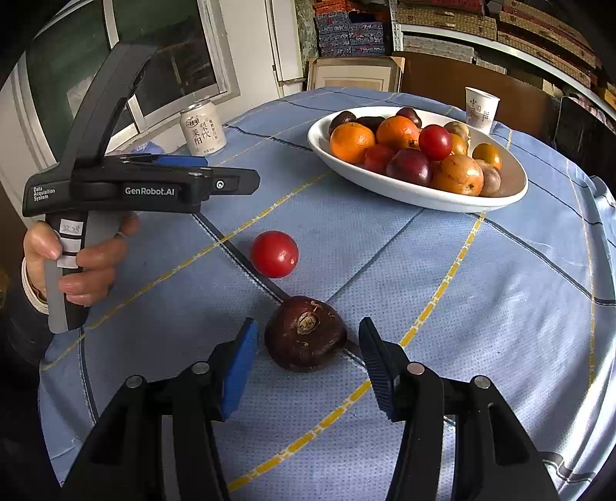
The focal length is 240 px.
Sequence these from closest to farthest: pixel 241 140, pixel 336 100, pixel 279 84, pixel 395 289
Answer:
pixel 395 289
pixel 241 140
pixel 336 100
pixel 279 84

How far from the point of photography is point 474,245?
0.156m

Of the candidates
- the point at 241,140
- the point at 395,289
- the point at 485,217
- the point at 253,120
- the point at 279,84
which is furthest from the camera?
the point at 279,84

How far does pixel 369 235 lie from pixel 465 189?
3.44 inches

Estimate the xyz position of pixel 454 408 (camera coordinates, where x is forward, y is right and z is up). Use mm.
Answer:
(60, 51, -51)

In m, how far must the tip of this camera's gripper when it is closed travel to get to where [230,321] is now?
0.054

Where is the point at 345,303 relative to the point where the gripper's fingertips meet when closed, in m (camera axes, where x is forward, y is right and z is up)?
(0.014, 0.021, 0.011)

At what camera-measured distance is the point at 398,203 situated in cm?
19.6

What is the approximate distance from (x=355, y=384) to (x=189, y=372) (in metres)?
0.083

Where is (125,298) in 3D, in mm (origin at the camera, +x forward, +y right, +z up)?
(163, -164, -32)

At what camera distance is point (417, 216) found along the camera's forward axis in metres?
0.183

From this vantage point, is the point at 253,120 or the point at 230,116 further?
the point at 230,116

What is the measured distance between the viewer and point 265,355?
12.7cm

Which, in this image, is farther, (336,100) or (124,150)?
(124,150)

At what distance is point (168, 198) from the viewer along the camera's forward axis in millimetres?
101

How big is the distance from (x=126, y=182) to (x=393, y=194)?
177 mm

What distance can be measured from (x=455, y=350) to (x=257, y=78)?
1596mm

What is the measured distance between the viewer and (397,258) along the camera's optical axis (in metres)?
0.160

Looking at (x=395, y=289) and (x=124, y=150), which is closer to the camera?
(x=395, y=289)

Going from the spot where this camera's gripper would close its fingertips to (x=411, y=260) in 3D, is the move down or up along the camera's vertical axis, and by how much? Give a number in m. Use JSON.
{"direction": "up", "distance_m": 0.038}

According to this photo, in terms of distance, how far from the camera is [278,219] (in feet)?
0.664

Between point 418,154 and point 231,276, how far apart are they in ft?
0.577

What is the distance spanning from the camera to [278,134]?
34.4cm

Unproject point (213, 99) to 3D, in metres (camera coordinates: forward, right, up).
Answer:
(1.043, -0.555, 0.938)

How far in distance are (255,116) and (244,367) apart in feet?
1.644

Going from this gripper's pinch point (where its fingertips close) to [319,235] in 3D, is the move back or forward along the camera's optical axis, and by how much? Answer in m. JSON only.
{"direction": "forward", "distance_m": 0.054}

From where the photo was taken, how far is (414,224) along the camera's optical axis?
0.583 feet
